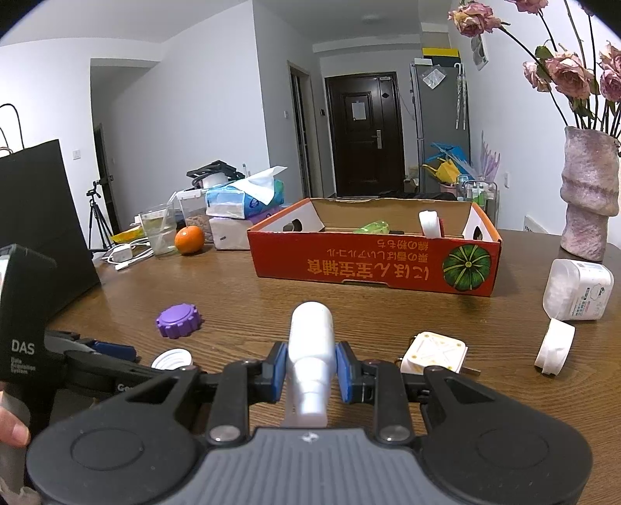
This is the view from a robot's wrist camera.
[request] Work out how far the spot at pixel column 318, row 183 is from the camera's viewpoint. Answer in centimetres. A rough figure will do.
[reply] 403 centimetres.
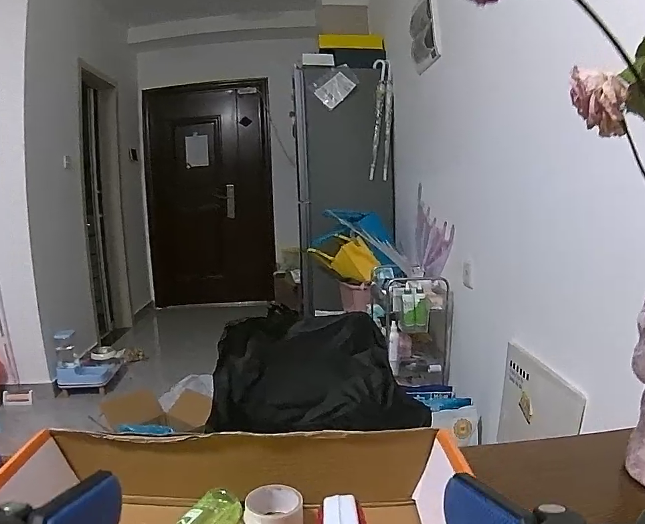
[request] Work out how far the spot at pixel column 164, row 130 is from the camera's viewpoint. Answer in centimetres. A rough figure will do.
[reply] 444 centimetres.
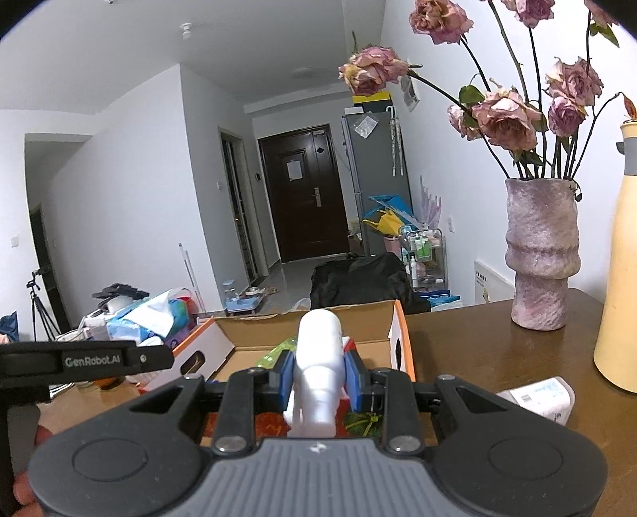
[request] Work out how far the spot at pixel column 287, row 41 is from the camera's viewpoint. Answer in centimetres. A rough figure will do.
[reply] 225 centimetres.
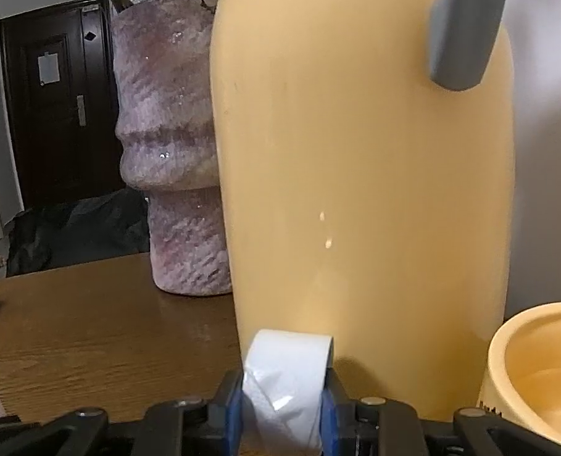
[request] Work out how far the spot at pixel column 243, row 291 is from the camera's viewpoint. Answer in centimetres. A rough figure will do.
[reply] 21 centimetres.
